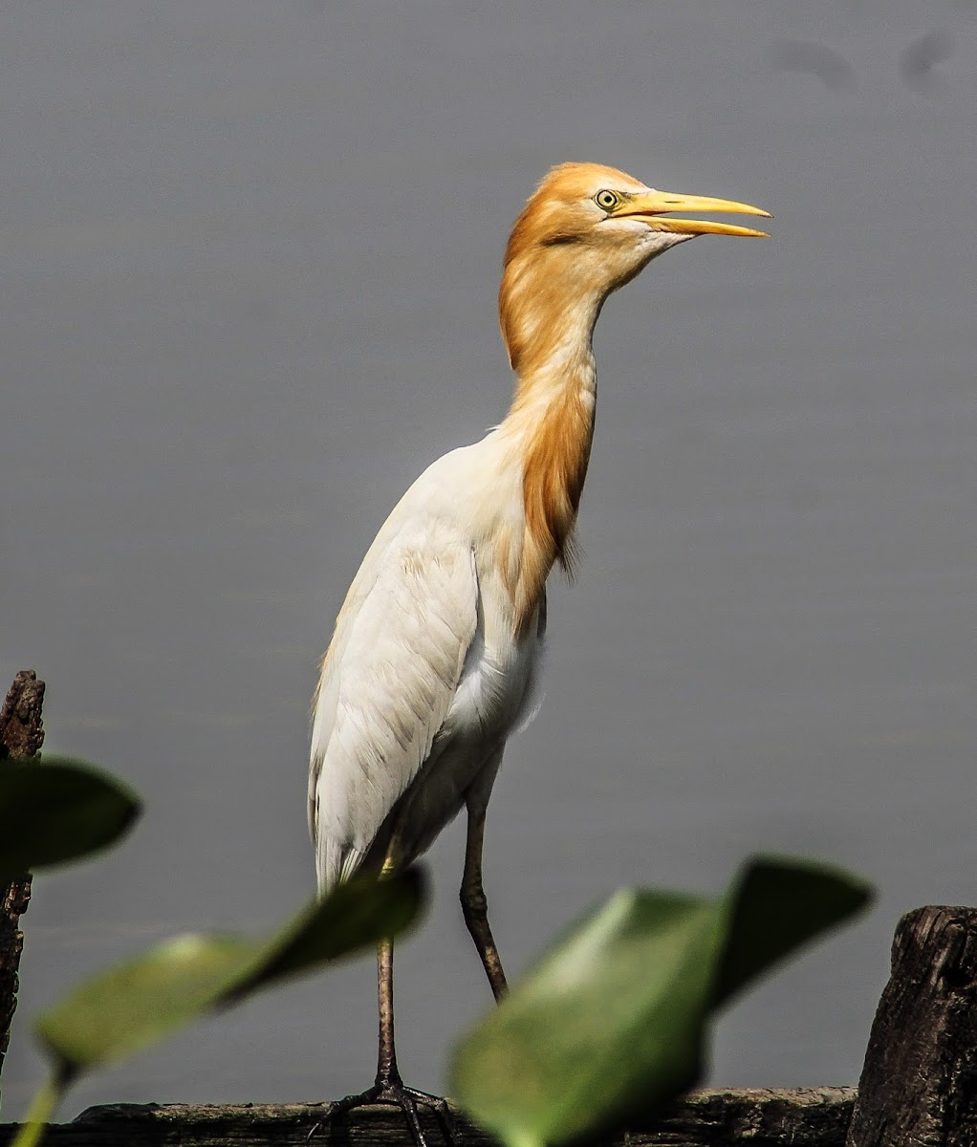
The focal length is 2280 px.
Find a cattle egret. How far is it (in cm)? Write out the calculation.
Pixel: (474, 569)
Opposite edges: (336, 1113), (611, 170)
Apparent span = √((611 − 336)² + (1113 − 170)²) = 982 px
Actual span ≈ 47.0 cm
Depth = focal length × actual span / apparent span = 2280 × 47.0 / 982 = 109.1 cm
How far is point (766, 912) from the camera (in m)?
0.48
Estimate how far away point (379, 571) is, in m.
1.09
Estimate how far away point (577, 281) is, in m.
1.10
